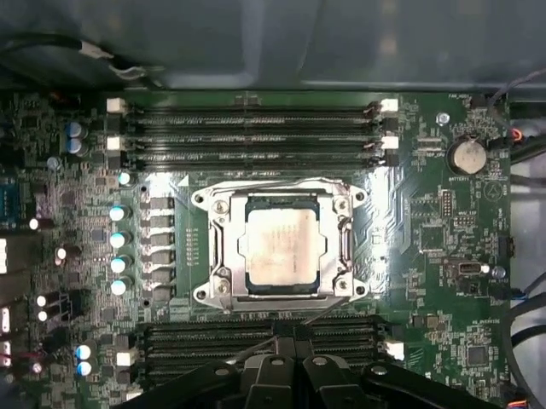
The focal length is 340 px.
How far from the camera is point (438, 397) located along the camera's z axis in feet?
0.316

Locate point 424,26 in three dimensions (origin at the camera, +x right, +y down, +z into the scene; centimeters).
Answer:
(6.2, -7.4, 13.5)

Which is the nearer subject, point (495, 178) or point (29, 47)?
point (29, 47)

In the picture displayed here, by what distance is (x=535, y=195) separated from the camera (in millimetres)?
227

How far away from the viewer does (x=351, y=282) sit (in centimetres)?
20.1

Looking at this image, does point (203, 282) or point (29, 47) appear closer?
point (29, 47)

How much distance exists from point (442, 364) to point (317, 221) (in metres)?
0.121

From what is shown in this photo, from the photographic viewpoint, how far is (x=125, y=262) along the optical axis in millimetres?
192

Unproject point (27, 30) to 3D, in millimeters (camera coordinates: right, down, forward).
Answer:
(-98, -72, 134)

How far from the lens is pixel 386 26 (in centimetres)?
13.4

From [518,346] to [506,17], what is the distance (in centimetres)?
20.8

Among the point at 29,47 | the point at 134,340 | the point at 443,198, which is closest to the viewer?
the point at 29,47

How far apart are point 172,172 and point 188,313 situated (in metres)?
0.084

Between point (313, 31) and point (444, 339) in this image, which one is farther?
point (444, 339)

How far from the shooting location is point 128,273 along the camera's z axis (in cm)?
19.7

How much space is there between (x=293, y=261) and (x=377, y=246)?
0.176 feet

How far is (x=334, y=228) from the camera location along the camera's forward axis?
0.197 metres

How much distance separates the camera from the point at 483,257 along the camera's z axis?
210 millimetres

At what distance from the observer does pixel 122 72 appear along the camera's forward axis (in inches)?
6.74

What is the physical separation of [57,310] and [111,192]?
73mm

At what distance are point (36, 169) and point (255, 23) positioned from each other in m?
0.152

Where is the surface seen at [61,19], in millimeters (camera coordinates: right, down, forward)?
(-82, -75, 131)

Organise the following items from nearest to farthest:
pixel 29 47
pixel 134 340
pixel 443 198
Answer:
pixel 29 47
pixel 134 340
pixel 443 198
